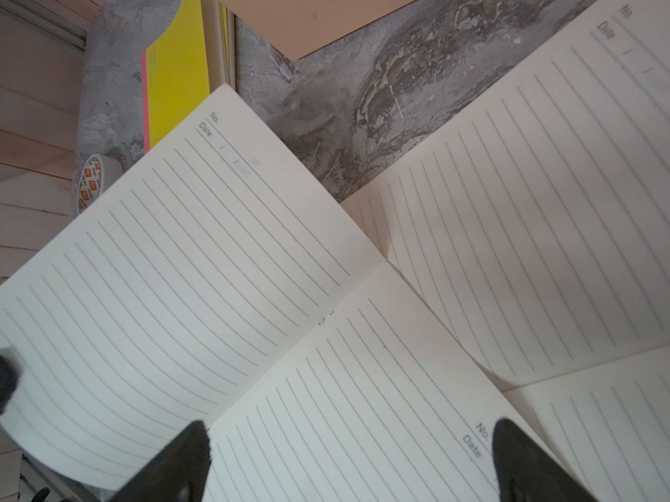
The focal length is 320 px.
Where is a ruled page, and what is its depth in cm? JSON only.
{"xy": [606, 217], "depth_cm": 14.4}
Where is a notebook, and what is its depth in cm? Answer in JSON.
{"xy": [608, 251], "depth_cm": 14.3}
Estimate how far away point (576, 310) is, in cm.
14.7
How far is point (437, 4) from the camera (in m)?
0.207
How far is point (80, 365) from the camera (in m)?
0.175
